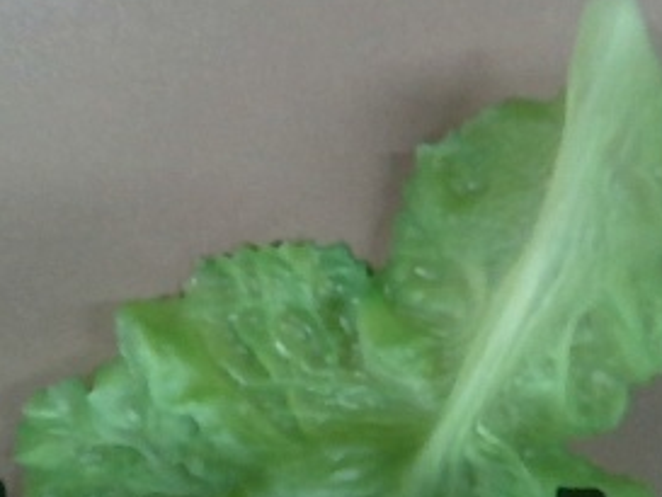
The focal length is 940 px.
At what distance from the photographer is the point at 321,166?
0.593 ft

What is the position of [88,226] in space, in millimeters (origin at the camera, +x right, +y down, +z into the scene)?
(-48, -5, 186)

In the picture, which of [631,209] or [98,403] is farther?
[98,403]

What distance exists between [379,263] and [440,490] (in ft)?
0.144

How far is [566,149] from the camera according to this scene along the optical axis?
0.147 metres

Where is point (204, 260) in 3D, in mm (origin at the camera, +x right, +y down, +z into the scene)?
(-25, 2, 187)

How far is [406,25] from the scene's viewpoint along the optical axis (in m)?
0.173

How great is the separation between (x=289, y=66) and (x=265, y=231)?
0.033 m

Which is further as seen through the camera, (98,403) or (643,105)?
(98,403)

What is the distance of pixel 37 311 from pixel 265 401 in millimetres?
51

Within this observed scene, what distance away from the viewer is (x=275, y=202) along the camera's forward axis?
0.601 feet

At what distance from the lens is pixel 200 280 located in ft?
0.610

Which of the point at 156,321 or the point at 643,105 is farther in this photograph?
the point at 156,321

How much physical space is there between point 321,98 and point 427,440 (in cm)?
6.6

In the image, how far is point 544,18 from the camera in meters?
0.171

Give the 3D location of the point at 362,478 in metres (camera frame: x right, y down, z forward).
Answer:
(0.006, 0.041, 0.173)

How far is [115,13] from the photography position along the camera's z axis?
17.5 centimetres

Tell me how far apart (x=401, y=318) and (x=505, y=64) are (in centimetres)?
5.2

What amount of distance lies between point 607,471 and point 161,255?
0.323 ft

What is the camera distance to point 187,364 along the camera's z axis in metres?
0.176

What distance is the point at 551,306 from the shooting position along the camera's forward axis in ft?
0.524
